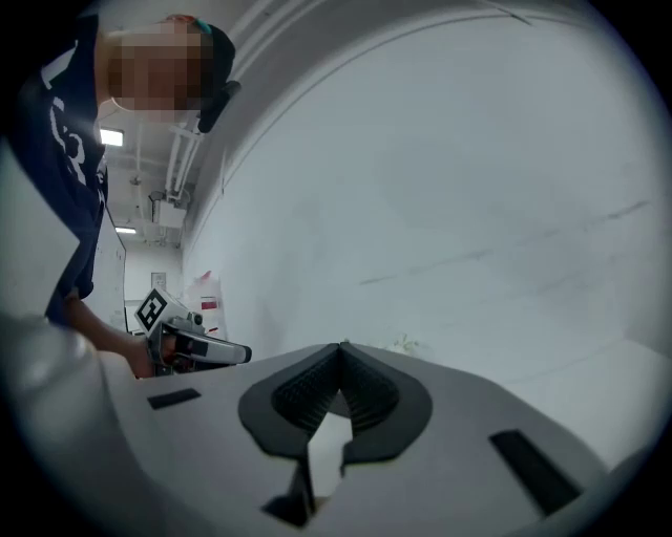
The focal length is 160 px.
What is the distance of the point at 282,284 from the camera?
2.135ft

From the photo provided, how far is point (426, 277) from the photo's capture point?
0.344 m

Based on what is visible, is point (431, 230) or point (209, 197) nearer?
point (431, 230)

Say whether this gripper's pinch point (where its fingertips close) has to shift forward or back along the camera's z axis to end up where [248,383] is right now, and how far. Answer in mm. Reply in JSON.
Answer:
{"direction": "back", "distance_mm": 50}

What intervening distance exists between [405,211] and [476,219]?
168mm

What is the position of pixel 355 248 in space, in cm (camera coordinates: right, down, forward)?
(4.7, -6.0, 45.5)

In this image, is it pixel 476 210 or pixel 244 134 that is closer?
pixel 476 210

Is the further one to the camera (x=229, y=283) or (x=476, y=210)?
(x=229, y=283)

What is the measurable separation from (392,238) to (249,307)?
33.79 inches

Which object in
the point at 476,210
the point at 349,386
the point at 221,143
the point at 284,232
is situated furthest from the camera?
the point at 221,143

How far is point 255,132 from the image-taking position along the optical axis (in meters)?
0.963

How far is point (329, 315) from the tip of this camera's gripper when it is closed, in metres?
0.410

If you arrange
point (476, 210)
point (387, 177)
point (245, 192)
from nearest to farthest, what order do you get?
point (476, 210), point (387, 177), point (245, 192)

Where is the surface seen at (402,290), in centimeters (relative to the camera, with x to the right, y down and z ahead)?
(15.7, 5.3, 37.5)

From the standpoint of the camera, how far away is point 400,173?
379 mm

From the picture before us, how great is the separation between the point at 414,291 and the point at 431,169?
12.34 inches

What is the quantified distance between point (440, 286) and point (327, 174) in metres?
0.513

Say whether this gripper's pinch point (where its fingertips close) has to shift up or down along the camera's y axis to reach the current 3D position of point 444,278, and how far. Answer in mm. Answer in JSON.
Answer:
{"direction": "up", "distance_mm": 31}

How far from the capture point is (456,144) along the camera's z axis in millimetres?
290

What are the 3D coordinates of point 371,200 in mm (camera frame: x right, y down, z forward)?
(91, -195, 430)

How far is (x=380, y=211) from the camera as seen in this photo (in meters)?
0.413

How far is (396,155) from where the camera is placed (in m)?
0.384

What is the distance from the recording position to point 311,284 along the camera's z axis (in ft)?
1.812

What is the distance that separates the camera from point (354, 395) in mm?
85

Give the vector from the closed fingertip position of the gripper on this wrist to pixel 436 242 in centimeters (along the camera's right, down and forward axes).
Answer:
(23.2, -11.3, 22.7)

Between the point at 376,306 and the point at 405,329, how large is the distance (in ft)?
0.315

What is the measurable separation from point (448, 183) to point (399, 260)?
230 millimetres
